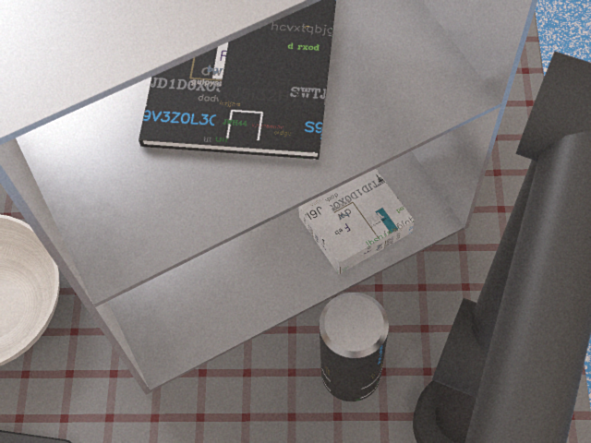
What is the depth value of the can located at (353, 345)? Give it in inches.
27.0 inches
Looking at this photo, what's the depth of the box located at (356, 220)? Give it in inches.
33.3 inches
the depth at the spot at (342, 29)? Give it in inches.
28.1 inches
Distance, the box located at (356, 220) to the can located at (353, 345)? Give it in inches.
7.3 inches
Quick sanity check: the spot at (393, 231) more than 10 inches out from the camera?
Yes
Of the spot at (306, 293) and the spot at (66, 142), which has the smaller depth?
The spot at (66, 142)
